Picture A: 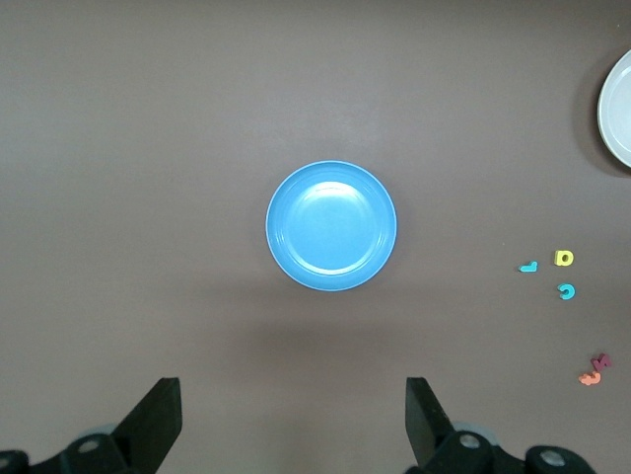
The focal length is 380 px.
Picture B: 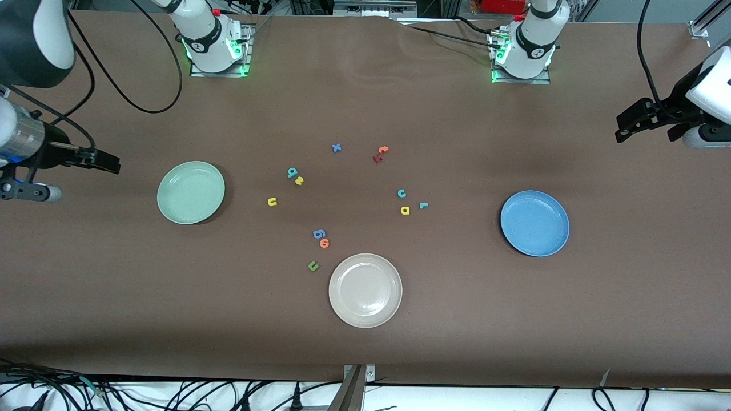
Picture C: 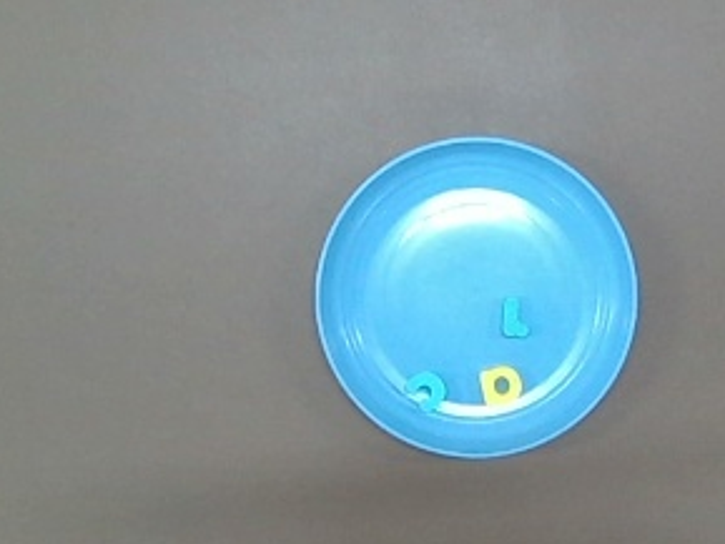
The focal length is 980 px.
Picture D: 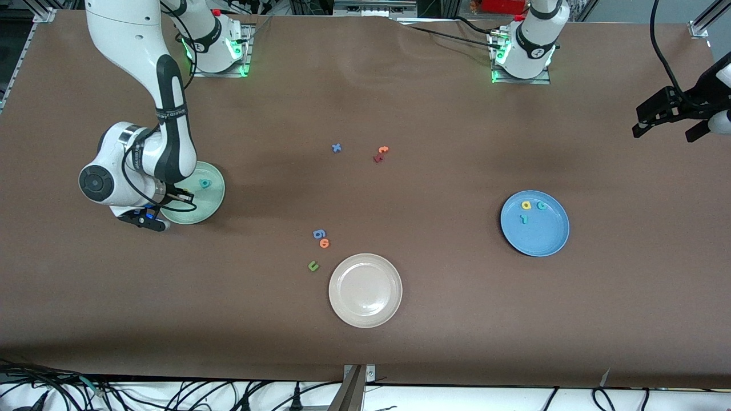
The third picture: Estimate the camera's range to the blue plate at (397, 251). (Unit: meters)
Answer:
0.608
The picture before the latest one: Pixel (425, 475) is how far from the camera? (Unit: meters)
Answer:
0.617
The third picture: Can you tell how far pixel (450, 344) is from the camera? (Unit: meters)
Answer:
0.609
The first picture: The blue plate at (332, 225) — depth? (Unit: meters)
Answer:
0.592
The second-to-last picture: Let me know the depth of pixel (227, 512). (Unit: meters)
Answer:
0.625
